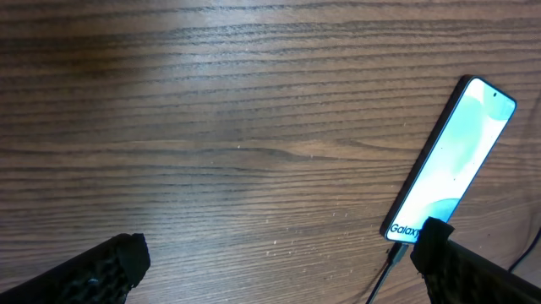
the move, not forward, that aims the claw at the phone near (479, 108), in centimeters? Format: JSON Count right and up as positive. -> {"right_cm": 17.6, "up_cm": 0.5}
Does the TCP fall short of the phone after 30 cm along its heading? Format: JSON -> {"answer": false}
